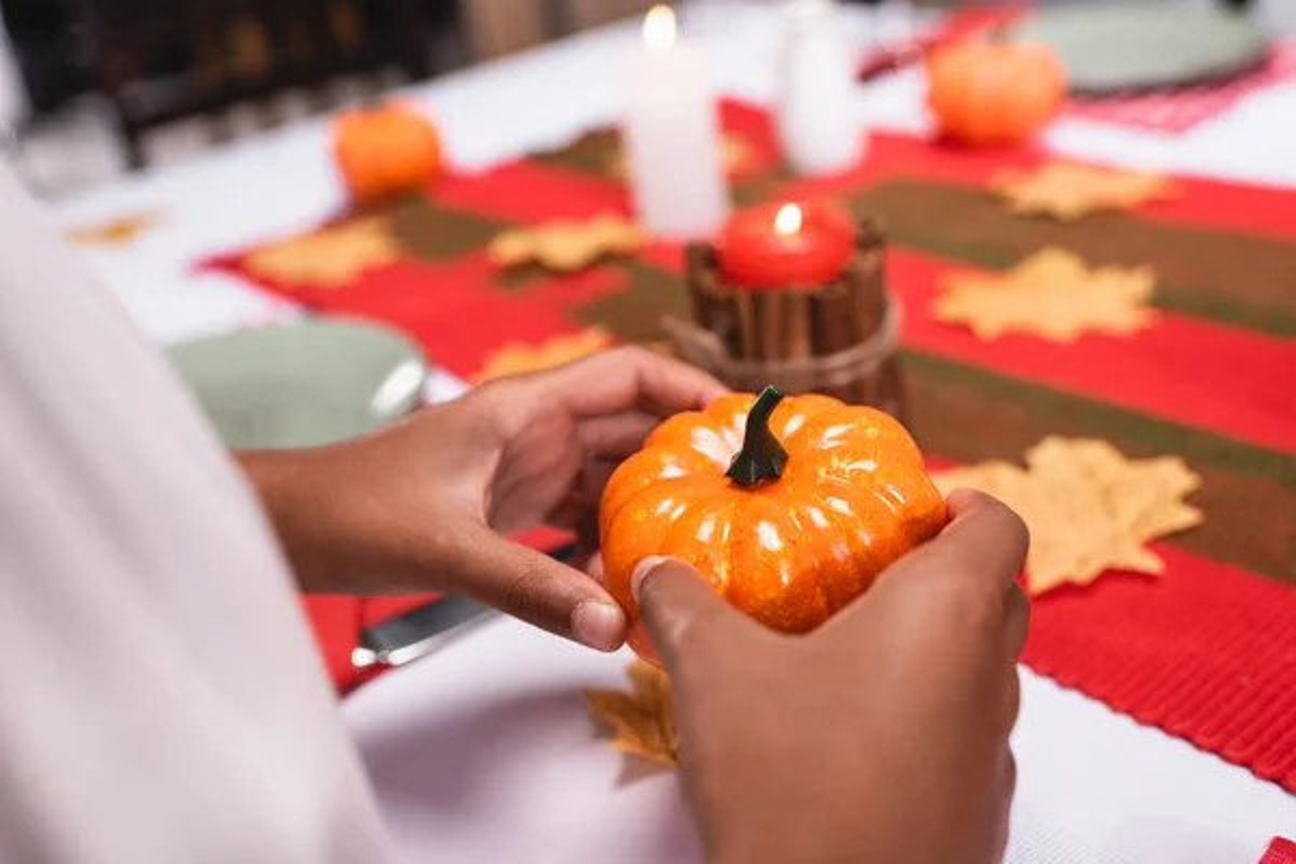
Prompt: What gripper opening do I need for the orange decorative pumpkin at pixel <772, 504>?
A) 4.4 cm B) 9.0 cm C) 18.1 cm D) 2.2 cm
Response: B

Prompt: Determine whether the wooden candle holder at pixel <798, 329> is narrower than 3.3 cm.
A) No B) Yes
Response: A

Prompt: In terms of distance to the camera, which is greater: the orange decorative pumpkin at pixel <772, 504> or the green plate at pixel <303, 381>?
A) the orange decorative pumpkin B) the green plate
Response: B

